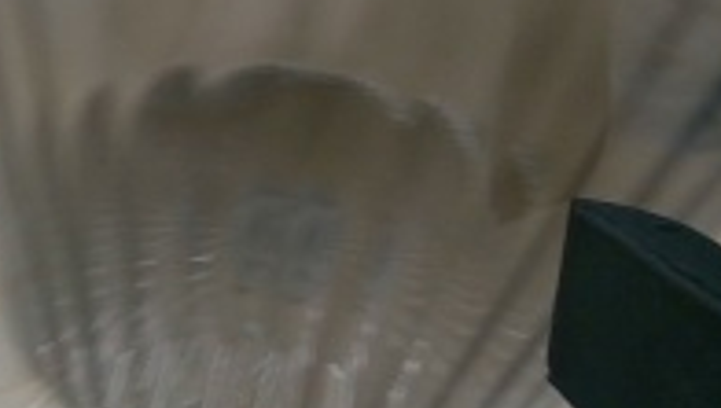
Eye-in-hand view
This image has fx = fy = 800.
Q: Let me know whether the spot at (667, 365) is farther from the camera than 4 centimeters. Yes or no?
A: yes
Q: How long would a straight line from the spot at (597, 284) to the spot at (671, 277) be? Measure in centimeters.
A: Taking depth into account, the spot at (597, 284) and the spot at (671, 277) are 1.0 centimeters apart.
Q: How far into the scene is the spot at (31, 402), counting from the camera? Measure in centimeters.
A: The spot at (31, 402) has a depth from the camera of 18.9 centimeters.
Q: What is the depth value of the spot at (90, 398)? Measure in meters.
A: Measured from the camera, the spot at (90, 398) is 0.189 meters away.
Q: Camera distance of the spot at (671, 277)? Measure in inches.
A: Relative to the camera, the spot at (671, 277) sits at a depth of 3.4 inches.
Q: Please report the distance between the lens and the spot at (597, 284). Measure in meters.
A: Looking through the camera, the spot at (597, 284) is about 0.095 meters away.
